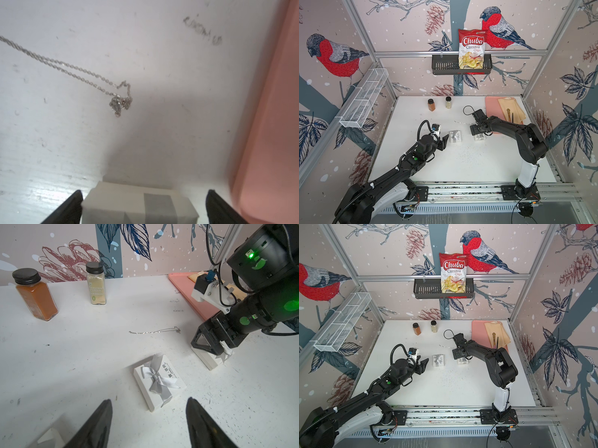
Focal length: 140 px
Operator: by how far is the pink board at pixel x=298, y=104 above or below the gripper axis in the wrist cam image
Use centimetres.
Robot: up: 4.3 centimeters
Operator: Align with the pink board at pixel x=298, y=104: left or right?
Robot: right
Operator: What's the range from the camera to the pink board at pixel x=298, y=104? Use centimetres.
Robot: 12.5 centimeters
